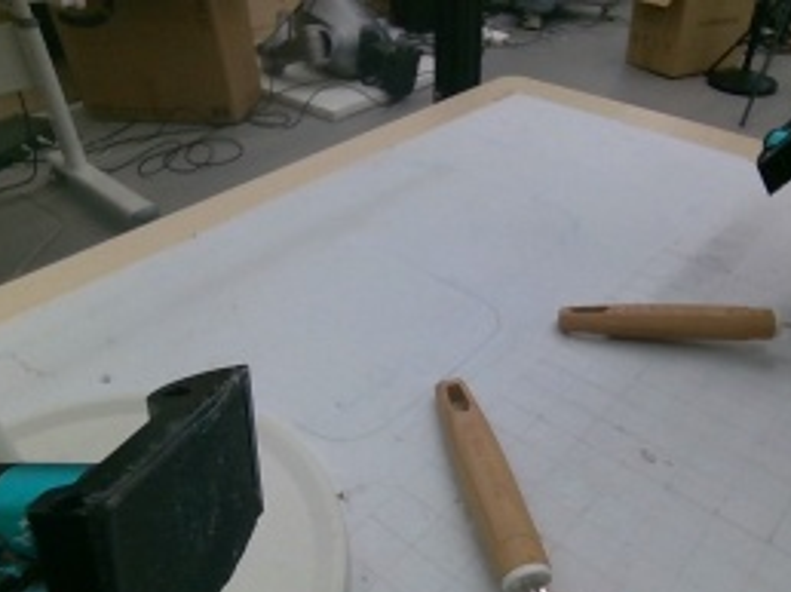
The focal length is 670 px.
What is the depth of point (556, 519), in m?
0.293
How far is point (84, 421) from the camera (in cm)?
31.4
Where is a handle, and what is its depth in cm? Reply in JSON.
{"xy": [492, 492], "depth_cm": 28.0}
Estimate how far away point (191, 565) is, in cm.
7.6
